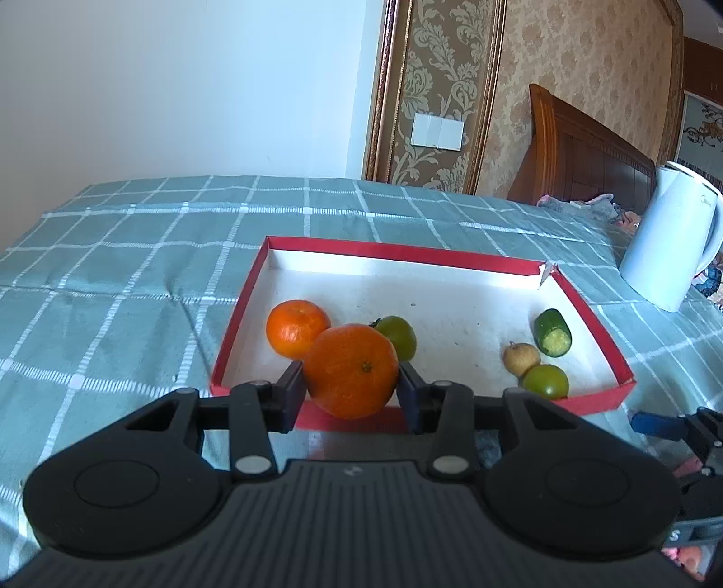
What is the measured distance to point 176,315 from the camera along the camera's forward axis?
25.0 cm

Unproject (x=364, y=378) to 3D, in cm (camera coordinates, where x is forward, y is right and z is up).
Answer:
(12.7, 0.5, -3.6)

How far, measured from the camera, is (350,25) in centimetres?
66.2

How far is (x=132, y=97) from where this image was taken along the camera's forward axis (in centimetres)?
56.3

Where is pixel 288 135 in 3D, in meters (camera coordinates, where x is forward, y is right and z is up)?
(0.776, -0.158, 0.375)

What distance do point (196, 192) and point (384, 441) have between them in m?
0.48

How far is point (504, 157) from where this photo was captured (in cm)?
104.2

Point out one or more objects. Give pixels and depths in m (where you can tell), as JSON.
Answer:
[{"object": "tan longan", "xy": [521, 358], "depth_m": 0.226}, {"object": "orange", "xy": [350, 371], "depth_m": 0.127}, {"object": "green fruit", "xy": [400, 335]}, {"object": "red tray", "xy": [482, 316], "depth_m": 0.299}]

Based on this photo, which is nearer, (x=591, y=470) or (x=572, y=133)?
(x=591, y=470)

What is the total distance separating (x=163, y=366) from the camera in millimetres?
206

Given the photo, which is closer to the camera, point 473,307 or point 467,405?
point 467,405

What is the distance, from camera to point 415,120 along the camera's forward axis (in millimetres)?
789

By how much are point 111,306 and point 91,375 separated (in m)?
0.08

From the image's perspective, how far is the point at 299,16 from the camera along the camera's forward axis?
60.8cm

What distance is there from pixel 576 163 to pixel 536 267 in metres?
1.09

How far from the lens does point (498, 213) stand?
0.58 meters

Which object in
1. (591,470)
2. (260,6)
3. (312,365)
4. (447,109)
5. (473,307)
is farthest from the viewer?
(447,109)

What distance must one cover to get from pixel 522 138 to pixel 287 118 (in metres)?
0.83
